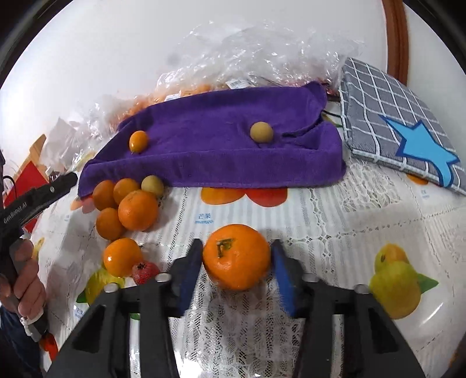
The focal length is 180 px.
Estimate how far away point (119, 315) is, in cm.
5.0
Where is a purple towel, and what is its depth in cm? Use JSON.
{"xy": [201, 143], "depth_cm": 23.0}
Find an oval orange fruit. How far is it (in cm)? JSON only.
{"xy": [236, 252], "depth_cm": 9.2}
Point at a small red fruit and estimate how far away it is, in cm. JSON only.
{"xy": [144, 271], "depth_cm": 10.9}
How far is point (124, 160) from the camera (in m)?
0.181
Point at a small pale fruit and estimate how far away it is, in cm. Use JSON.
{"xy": [261, 131], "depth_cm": 19.0}
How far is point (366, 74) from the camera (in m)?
0.227
